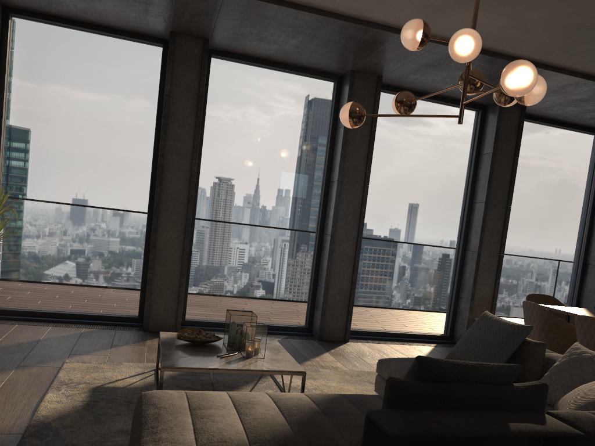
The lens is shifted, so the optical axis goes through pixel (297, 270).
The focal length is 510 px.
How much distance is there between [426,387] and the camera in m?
2.11

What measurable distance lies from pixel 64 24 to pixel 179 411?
14.5 feet

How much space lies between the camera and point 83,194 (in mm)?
5260

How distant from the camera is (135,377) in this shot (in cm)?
377

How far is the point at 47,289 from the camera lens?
5.27m

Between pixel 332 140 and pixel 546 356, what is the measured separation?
3.41 meters

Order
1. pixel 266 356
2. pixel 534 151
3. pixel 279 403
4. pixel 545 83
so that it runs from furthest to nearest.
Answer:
pixel 534 151 → pixel 266 356 → pixel 545 83 → pixel 279 403

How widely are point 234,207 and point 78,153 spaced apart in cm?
167

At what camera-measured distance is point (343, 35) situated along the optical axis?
15.2ft

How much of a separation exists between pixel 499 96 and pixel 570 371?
1.94 metres

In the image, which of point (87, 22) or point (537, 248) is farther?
point (537, 248)

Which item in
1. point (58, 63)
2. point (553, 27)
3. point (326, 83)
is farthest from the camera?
point (326, 83)

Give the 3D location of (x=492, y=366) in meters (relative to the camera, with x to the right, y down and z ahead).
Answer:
(0.85, 0.42, 2.24)

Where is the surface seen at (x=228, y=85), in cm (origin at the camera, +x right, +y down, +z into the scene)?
(-74, -199, 553)

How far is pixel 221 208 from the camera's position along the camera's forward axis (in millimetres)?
5657

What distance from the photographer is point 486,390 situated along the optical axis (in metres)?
2.18

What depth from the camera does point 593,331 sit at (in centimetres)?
392

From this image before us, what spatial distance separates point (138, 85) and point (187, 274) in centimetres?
202

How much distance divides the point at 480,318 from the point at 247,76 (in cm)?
356

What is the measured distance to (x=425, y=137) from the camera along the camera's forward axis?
6.22 m

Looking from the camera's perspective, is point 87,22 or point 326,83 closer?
point 87,22

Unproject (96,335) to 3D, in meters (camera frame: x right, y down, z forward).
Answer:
(-1.92, 0.63, 4.91)

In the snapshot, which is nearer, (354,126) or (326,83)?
(354,126)
